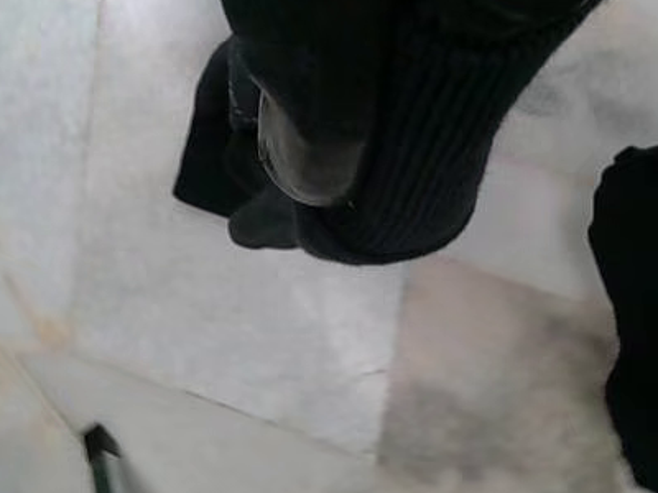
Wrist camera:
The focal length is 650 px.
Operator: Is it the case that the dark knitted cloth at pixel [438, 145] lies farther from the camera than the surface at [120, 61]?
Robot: no
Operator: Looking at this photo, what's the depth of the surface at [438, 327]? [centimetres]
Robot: 66.5 cm
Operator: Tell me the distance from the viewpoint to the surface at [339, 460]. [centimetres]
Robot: 68.4 cm
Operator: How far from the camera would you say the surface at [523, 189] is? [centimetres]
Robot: 64.3 cm
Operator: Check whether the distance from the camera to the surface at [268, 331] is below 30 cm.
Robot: no
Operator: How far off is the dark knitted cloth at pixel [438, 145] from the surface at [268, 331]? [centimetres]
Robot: 59.5 cm
